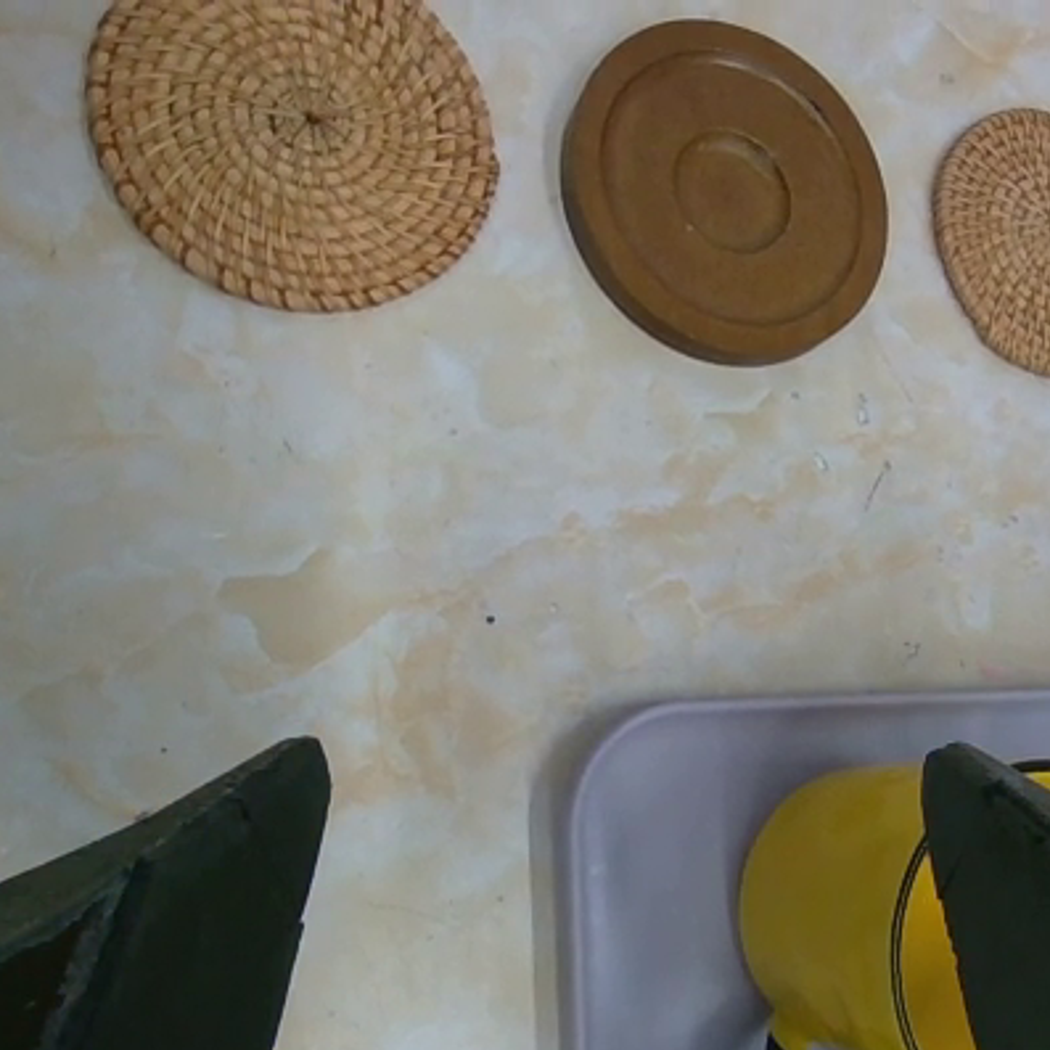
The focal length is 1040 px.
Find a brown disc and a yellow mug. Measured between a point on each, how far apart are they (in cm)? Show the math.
Brown disc: at (726, 199), depth ≈ 32.2 cm
Yellow mug: at (845, 924), depth ≈ 24.6 cm
Offset in the image plane ≈ 20.7 cm
Depth offset = 32.2 − 24.6 = 7.6 cm
Straight-line distance = √(offset in the image plane² + depth offset²) = √(20.7² + 7.6²) = 22.1 cm
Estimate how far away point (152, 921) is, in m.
0.097
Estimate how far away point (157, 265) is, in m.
0.267
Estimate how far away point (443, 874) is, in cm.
27.7
